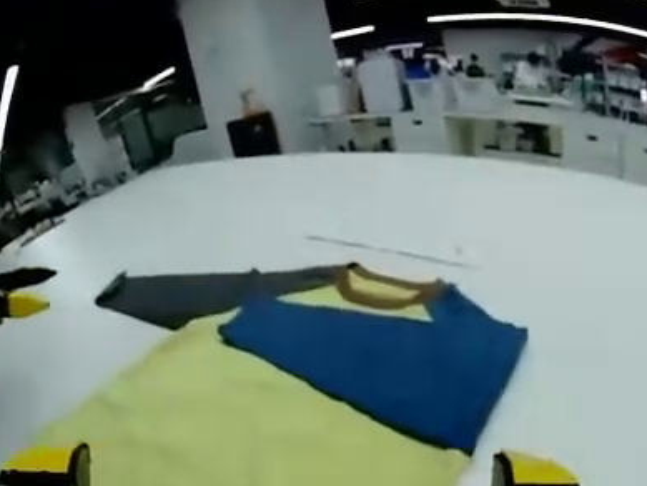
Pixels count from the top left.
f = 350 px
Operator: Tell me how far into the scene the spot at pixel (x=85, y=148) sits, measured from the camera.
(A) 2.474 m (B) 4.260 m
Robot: B
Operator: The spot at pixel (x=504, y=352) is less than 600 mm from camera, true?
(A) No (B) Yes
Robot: B
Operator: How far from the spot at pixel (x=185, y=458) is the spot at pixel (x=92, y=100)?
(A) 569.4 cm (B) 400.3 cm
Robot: A
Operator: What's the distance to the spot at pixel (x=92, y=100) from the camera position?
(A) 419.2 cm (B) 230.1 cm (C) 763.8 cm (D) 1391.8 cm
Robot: A
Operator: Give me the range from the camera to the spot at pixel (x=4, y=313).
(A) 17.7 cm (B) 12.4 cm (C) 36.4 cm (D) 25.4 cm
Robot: D
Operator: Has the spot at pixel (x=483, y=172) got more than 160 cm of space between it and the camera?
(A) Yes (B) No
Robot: B
